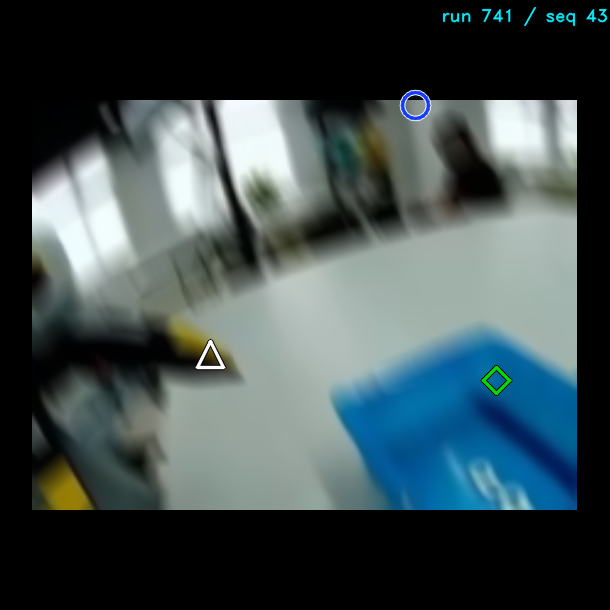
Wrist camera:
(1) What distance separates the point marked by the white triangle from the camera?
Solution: 207mm.
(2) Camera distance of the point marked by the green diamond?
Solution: 207mm.
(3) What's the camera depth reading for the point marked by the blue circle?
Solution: 3454mm.
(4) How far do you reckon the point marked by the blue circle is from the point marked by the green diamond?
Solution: 4189mm.
